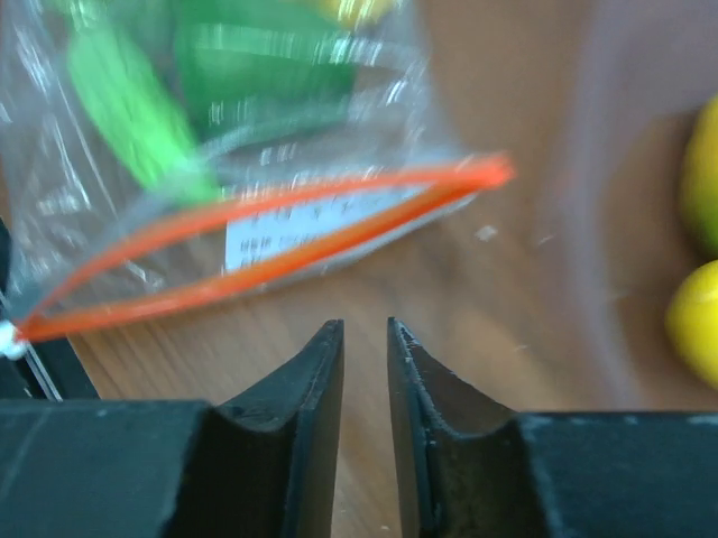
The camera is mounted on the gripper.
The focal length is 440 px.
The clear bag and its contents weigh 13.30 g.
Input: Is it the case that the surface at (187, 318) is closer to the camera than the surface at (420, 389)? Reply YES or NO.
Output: NO
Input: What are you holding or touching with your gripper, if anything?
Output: Nothing
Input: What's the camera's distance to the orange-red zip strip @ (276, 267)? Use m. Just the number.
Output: 0.222
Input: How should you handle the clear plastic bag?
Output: Grip it gently by its orange edge and keep the opening upright so the contents don't spill.
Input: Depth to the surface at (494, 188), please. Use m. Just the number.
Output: 0.251
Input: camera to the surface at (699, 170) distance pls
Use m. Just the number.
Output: 0.232
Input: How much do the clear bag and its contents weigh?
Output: They weigh 13.30 g.
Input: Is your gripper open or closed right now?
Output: It is slightly open, with a narrow gap between the fingers.
